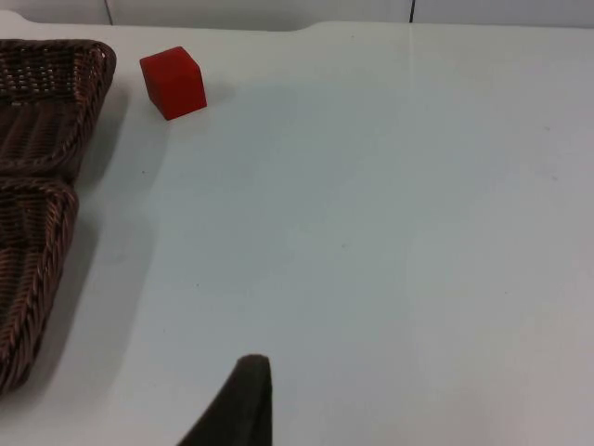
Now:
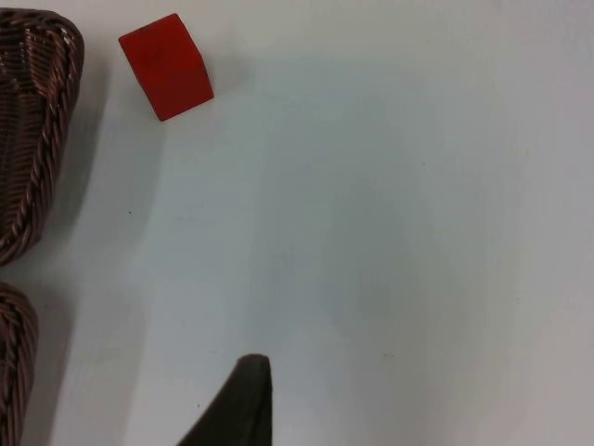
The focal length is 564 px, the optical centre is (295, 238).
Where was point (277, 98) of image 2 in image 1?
[254, 106]
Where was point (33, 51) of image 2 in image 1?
[78, 68]
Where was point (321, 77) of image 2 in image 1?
[285, 94]
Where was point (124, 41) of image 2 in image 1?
[143, 61]
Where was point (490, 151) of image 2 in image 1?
[411, 128]
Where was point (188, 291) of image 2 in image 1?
[189, 216]
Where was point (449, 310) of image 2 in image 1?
[390, 217]
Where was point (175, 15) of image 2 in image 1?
[180, 47]
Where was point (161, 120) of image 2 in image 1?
[167, 119]
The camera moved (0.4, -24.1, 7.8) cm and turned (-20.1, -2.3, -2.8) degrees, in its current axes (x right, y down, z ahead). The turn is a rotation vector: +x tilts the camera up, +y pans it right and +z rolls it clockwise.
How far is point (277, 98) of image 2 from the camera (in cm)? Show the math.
Match in image 1: (254, 106)
Lens distortion: small
With the camera's turn undone = (254, 106) rotated by (20.1, 2.3, 2.8) degrees = (285, -133)
Disparity in y = -133 - 98 = -231 px
Pixels from centre = -133 - 238 = -371 px
Depth = (focal length × move down - pixels from centre × move ahead) / disparity = (564 × (-24.1) - (-371) × 7.8) / (-231) = (-13592.4 - (-2893.8)) / (-231) = -10698.6 / (-231) = 46.3 cm
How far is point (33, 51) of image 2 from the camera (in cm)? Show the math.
Match in image 1: (78, 68)
Lens distortion: small
With the camera's turn undone = (78, 68) rotated by (20.1, 2.3, 2.8) degrees = (79, -193)
Disparity in y = -193 - 51 = -244 px
Pixels from centre = -193 - 238 = -431 px
Depth = (focal length × move down - pixels from centre × move ahead) / disparity = (564 × (-24.1) - (-431) × 7.8) / (-244) = (-13592.4 - (-3361.8)) / (-244) = -10230.6 / (-244) = 41.9 cm
